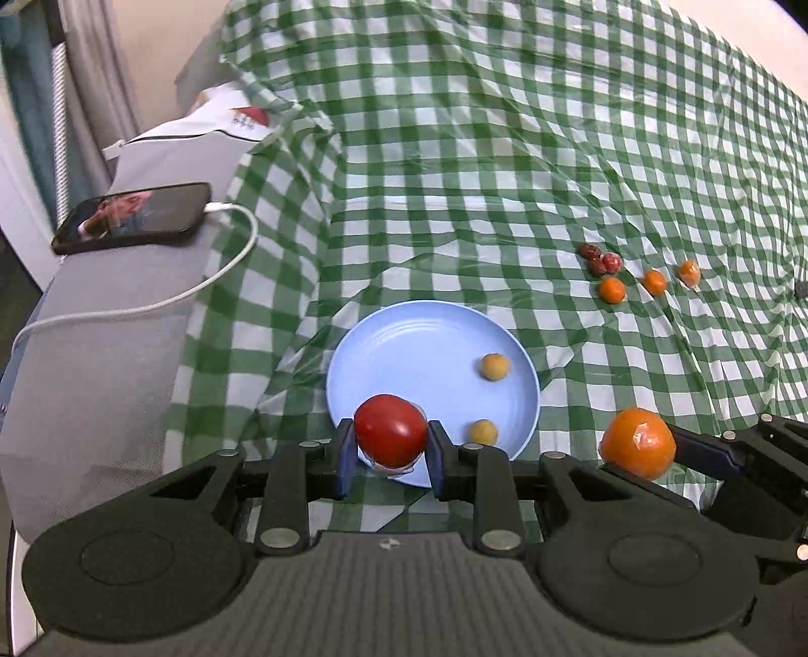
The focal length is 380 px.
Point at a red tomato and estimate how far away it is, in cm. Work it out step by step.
Pixel: (391, 429)
Endpoints: (366, 454), (413, 405)
Size in pixels = √((413 − 366)² + (454 − 405)²) = 68 px
True size ≈ 2.6 cm
Distance = focal length × true size / size in pixels = 380 × 2.6 / 68 = 14.5 cm
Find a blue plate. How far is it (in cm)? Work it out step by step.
Pixel: (419, 352)
Endpoints: (334, 352), (539, 392)
Size in pixels = √((539 − 334)² + (392 − 352)²) = 209 px
True size ≈ 19.9 cm
Distance = focal length × true size / size in pixels = 380 × 19.9 / 209 = 36.2 cm
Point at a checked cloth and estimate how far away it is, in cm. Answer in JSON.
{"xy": [444, 151], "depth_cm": 55.8}
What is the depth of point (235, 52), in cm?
45.8
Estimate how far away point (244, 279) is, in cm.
32.1
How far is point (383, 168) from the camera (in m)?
0.58
